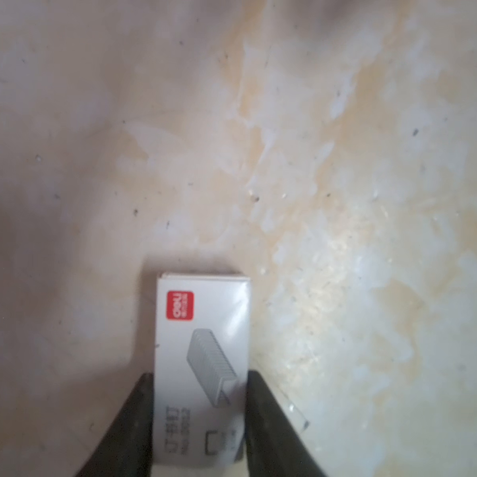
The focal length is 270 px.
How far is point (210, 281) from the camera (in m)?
0.084
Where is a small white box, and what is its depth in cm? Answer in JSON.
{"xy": [203, 303], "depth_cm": 8.4}
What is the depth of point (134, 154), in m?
0.100
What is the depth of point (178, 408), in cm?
8.4
